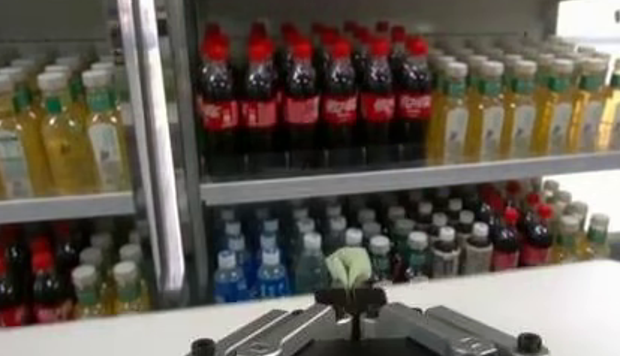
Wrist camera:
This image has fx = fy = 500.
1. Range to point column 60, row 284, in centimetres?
about 89.3 cm
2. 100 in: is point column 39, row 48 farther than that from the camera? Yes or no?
no
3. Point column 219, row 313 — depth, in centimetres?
about 41.8 cm
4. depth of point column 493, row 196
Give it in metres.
about 1.088 m
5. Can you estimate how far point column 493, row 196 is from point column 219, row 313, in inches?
about 32.7 in
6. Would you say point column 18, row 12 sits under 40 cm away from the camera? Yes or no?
no
